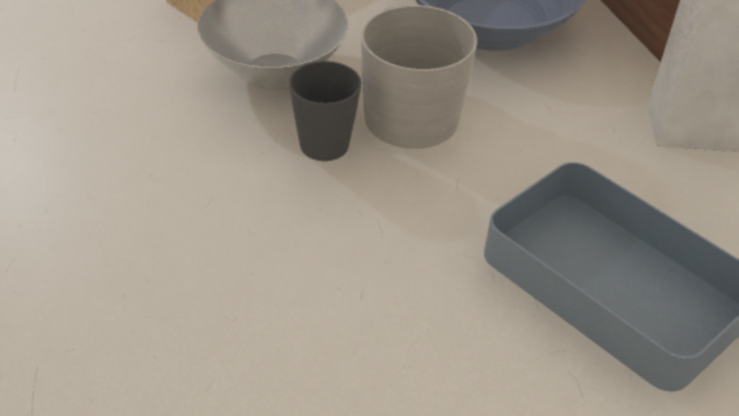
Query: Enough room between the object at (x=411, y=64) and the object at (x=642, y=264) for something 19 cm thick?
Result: No
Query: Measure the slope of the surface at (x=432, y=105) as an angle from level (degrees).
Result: 86°
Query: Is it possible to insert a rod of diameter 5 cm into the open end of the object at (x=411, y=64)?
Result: Yes
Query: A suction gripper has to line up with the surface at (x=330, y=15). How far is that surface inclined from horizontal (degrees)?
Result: 59°
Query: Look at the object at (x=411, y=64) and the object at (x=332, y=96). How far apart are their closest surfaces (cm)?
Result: 1 cm
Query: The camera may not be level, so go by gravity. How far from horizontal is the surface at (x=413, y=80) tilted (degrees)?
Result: 88°
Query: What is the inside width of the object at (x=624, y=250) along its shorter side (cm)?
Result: 10 cm
